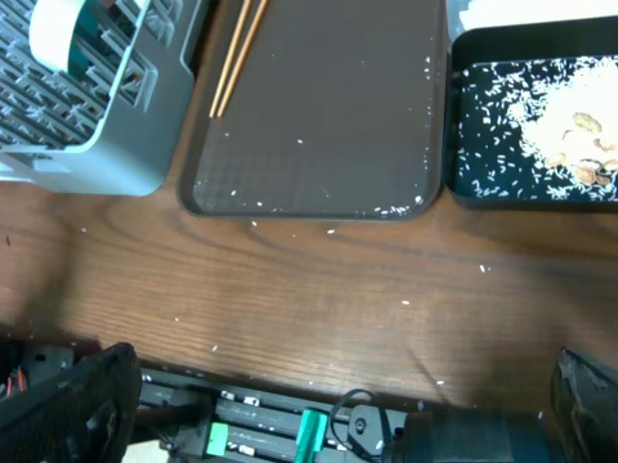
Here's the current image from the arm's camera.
> Camera distance of point column 143, row 219?
[1] 142.0 cm
[2] 85.4 cm
[3] 51.4 cm
[3]
> Next: point column 536, row 425 or point column 407, row 48, which is closer to the camera?
[1] point column 536, row 425
[2] point column 407, row 48
[1]
> What's the z-distance of point column 534, row 355 from the camera?
[1] 32.1 cm
[2] 22.2 cm
[3] 15.4 cm
[1]
> Find the depth of point column 381, row 413.
[1] 33.4 cm
[2] 16.1 cm
[1]
> What distance is point column 586, row 89 from the camera at?
[1] 37.4 cm
[2] 57.1 cm
[1]
> Estimate the true distance between point column 381, row 413 and point column 536, row 425.
[1] 5.5 cm
[2] 16.2 cm
[3] 9.4 cm
[4] 3.2 cm
[2]
> Guess how far point column 188, row 118 is from the lens.
[1] 29.2 cm
[2] 8.4 cm
[3] 54.4 cm
[4] 15.6 cm
[3]
